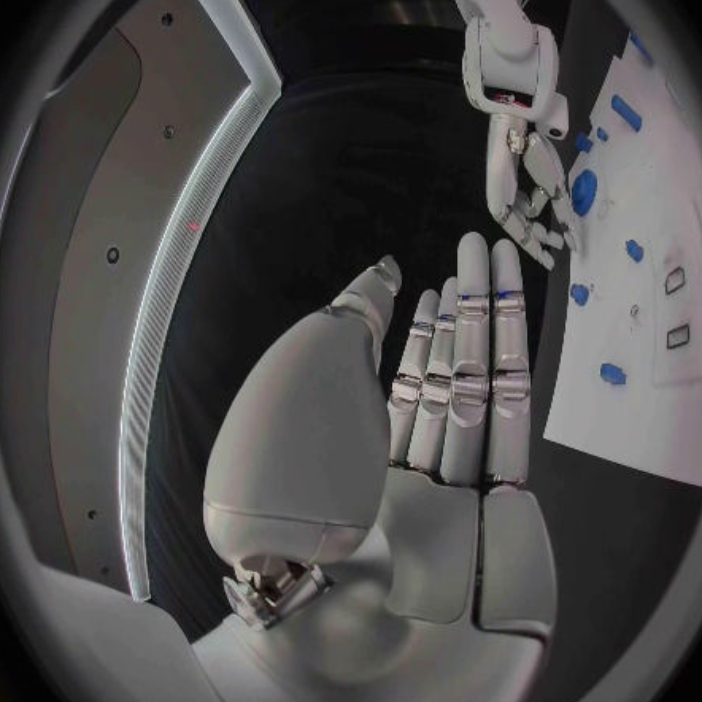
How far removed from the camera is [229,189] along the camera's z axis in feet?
3.320

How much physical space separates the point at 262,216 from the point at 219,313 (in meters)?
0.368

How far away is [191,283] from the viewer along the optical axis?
95.9 cm

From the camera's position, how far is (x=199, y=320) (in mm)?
847

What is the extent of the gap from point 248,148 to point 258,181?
446 mm

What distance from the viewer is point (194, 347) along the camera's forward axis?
826 millimetres

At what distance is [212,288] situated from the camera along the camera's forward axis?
33.48 inches

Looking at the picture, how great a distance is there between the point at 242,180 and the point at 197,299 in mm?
579

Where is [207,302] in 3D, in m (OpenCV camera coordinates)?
(-0.651, -0.168, 0.845)

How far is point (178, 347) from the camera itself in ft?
2.960

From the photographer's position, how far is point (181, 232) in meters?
0.941

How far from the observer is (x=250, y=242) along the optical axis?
801 millimetres

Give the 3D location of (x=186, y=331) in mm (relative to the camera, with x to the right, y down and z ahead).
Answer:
(-809, -70, 887)

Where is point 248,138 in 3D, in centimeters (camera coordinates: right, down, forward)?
(-68.4, -108.7, 104.7)

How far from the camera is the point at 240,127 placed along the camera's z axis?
98.7 centimetres
